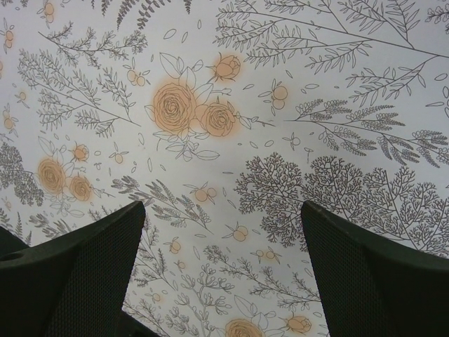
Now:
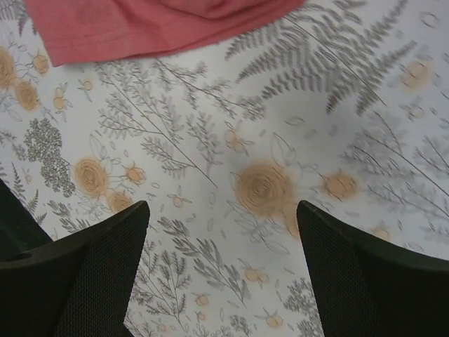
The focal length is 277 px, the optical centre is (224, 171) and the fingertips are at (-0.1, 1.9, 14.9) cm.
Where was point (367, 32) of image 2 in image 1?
out of view
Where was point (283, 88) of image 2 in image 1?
[149, 12]
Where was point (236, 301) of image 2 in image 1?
[201, 231]
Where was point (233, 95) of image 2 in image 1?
[119, 41]
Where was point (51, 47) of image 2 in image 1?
out of view
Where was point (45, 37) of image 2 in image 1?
out of view
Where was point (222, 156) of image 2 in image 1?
[132, 97]
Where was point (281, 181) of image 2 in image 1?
[183, 91]
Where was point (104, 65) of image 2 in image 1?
[27, 72]
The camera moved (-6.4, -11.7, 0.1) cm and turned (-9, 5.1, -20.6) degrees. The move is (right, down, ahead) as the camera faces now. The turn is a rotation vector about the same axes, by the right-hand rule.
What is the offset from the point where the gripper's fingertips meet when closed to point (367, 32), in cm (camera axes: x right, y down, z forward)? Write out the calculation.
In image 1: out of view, so can't triangulate
Estimated depth ≈ 16.5 cm
Right of the camera = (x − centre x) × depth / focal length = (367 − 224) × 16.5 / 277 = 8.5 cm
Down from the camera = (y − centre y) × depth / focal length = (32 − 171) × 16.5 / 277 = -8.3 cm
From the fingertips = (right, down, depth) − fingertips = (8.5, -8.3, 16.5) − (-0.1, 1.9, 14.9) = (8.6, -10.2, 1.6) cm
If I closed now, would that point be between the fingertips? no
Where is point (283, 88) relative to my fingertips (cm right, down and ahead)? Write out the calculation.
In image 1: (149, 12)
Lens distortion: small
With the camera's turn undone = (149, 12) rotated by (9, -5.1, 20.6) degrees = (190, -80)
Parallax in y = -80 − 88 = -168 px
Pixels from centre = -80 − 171 = -251 px
Depth = (focal length × move down − pixels from centre × move ahead) / parallax = (277 × (-11.7) − (-251) × 0.1) / (-168) = (-3240.9 − (-25.1)) / (-168) = -3215.8 / (-168) = 19.1 cm
Right of the camera = (x − centre x) × depth / focal length = (283 − 224) × 19.1 / 277 = 4.1 cm
Down from the camera = (y − centre y) × depth / focal length = (88 − 171) × 19.1 / 277 = -5.7 cm
From the fingertips = (right, down, depth) − fingertips = (4.1, -5.7, 19.1) − (-0.1, 1.9, 14.9) = (4.2, -7.6, 4.2) cm
If I closed now, would that point be between the fingertips? no
